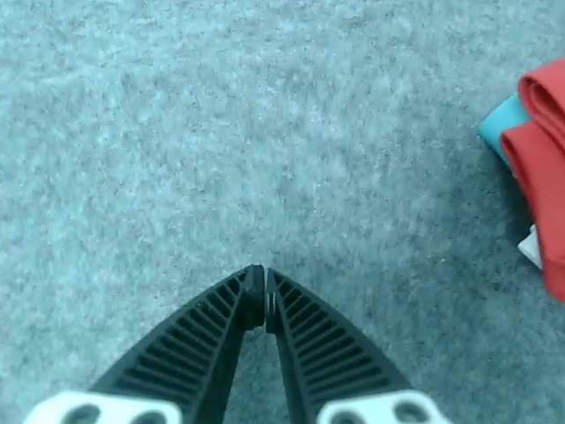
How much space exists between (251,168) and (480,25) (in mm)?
138

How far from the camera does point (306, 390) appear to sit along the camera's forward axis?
0.082 meters

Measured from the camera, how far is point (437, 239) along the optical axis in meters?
0.163

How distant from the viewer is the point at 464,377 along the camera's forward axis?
146 millimetres

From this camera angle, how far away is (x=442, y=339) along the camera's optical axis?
0.150m

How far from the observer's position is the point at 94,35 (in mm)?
202

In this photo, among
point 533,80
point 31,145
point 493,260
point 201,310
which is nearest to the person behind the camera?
point 201,310

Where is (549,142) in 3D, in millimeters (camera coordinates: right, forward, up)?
(93, 138, 24)

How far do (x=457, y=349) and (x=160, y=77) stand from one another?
0.175 meters

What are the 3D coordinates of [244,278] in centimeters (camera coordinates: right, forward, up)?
(-1.2, 12.9, -2.1)

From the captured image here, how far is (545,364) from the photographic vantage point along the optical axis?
0.481 ft

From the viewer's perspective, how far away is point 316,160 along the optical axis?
0.176m

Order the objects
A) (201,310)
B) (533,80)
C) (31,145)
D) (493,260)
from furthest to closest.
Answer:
(31,145) > (493,260) > (533,80) > (201,310)

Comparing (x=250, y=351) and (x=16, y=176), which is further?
(x=16, y=176)

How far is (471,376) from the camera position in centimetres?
14.6

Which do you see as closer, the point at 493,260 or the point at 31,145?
the point at 493,260

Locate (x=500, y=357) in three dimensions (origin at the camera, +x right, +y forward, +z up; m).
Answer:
(0.081, 0.148, -0.054)

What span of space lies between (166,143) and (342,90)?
0.085 m

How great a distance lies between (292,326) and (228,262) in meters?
0.061

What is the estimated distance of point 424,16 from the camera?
0.661ft

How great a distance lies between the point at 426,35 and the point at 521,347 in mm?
148

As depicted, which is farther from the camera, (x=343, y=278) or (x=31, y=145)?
(x=31, y=145)
